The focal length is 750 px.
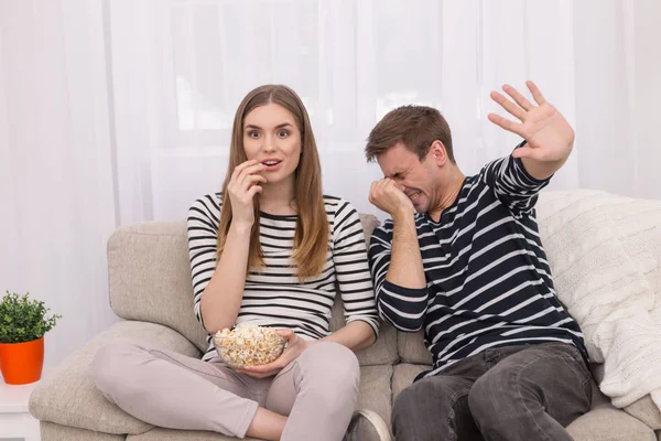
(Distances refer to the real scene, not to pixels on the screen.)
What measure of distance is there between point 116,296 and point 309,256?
61cm

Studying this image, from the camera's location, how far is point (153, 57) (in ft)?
7.93

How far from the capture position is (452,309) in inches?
73.2

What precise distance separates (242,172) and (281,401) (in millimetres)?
564

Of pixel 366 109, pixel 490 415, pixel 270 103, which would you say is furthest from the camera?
pixel 366 109

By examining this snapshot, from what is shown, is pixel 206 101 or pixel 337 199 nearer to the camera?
pixel 337 199

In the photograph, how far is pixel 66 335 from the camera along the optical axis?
2.63 metres

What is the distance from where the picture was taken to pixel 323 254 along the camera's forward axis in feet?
6.36

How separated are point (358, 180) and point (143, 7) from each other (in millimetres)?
880

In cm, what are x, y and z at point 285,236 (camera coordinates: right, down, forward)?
(-12, 4, 199)

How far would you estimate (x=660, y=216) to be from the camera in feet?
6.45

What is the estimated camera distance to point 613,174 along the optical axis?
2.48 meters

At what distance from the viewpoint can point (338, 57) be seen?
2359 mm

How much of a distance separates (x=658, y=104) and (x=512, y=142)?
525 mm

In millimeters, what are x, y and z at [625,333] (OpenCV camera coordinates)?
(682, 261, 1731)

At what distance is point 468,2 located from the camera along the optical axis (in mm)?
2346

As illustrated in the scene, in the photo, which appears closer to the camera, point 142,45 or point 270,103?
point 270,103

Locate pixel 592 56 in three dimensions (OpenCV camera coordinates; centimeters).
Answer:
(85, -53, 243)

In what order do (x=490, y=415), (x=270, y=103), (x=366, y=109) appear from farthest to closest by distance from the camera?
1. (x=366, y=109)
2. (x=270, y=103)
3. (x=490, y=415)

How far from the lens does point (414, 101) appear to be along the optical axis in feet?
7.99

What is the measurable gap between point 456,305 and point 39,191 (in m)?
1.52

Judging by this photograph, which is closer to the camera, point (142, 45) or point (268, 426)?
point (268, 426)

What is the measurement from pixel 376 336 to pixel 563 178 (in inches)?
34.7
